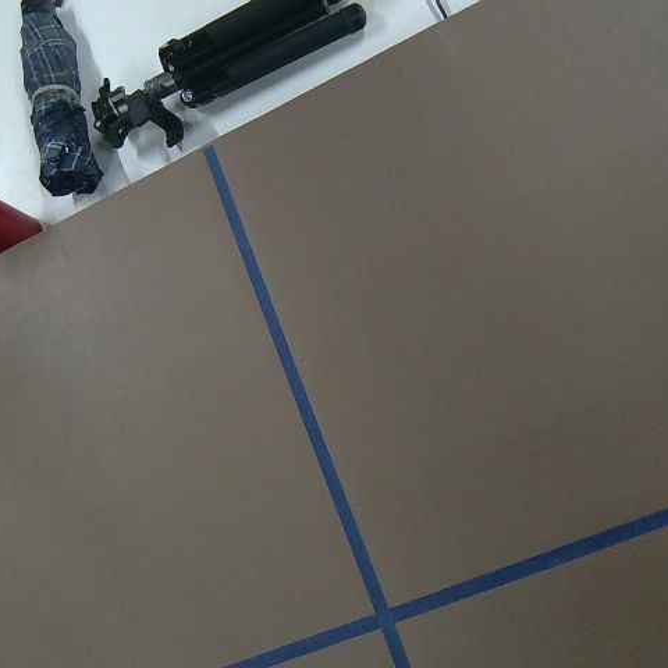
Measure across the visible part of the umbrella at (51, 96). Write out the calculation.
Real size: about 5.0 cm
Endpoints: (31, 100), (79, 92)
Apparent size = sqrt((79 - 31)^2 + (100 - 92)^2) = 49 px
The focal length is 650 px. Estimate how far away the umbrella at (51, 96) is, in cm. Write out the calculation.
Distance = focal length * real size / apparent size = 650 * 5.0 / 49 = 66.3 cm
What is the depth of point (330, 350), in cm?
49.4
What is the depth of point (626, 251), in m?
0.45
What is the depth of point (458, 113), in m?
0.50
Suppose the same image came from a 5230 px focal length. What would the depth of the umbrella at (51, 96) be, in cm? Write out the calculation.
Distance = focal length * real size / apparent size = 5230 * 5.0 / 49 = 533.7 cm
